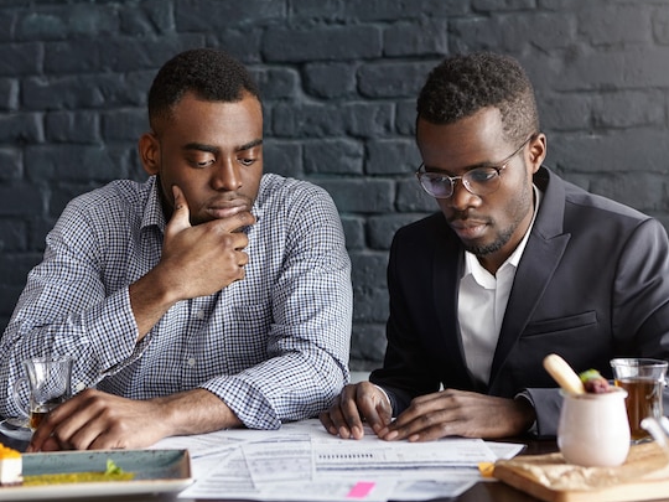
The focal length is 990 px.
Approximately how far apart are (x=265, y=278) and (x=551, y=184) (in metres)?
0.66

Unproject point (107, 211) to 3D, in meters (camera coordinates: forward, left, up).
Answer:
(2.33, 0.53, 0.09)

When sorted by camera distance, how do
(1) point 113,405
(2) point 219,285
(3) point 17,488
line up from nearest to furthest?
(3) point 17,488 → (1) point 113,405 → (2) point 219,285

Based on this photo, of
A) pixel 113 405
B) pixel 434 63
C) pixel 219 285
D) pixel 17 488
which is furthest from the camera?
pixel 434 63

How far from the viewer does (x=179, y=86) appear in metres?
2.19

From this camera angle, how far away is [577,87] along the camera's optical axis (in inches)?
99.6

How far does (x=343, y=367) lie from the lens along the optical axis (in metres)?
2.07

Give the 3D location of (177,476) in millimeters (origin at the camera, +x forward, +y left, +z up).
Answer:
(1373, 217, -313)

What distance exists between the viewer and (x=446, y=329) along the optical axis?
2.09 metres

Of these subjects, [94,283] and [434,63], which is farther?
[434,63]

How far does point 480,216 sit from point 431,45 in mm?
808

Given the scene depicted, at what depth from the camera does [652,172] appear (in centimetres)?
251

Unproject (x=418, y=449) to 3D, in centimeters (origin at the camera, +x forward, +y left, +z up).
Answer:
(156, -13, -31)

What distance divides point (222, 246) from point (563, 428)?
3.01 feet

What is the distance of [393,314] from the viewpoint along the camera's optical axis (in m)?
2.26

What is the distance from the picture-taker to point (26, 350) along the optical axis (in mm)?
1991

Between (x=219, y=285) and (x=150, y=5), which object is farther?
(x=150, y=5)

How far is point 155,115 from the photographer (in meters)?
2.24

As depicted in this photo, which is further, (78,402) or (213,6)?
(213,6)

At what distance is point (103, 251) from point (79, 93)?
2.37ft

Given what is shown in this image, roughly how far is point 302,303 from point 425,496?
0.84 m

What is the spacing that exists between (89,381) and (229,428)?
1.22 ft

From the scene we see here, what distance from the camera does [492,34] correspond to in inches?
101
